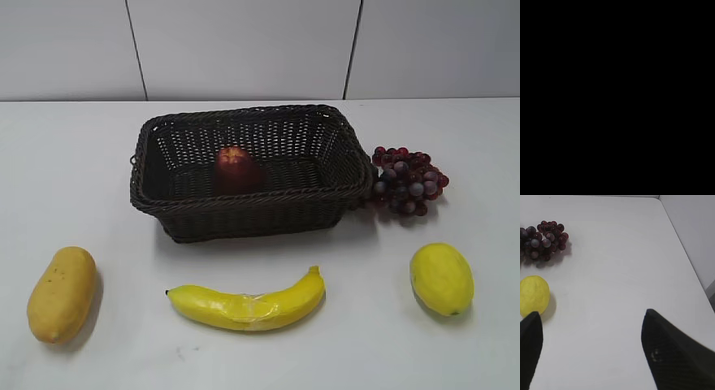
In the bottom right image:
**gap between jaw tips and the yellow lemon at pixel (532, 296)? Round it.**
Approx. 25 centimetres.

